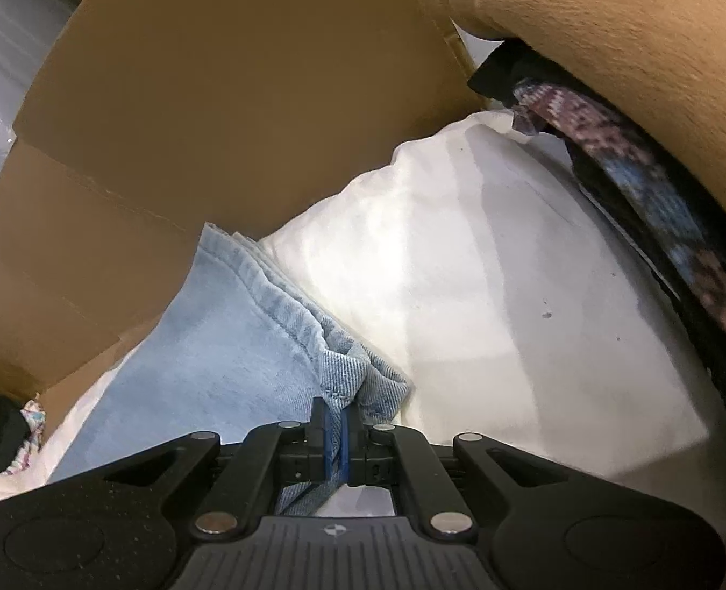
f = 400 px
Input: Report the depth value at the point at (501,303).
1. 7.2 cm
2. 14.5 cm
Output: 2
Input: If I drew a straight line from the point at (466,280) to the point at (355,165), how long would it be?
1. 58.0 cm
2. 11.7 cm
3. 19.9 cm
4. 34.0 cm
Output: 2
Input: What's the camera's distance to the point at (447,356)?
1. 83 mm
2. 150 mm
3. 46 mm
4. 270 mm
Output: 2
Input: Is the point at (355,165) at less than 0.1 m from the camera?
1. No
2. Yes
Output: 1
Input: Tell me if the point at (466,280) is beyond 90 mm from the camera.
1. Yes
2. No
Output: 1
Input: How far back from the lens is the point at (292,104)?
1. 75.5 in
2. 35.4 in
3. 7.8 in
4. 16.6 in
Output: 3
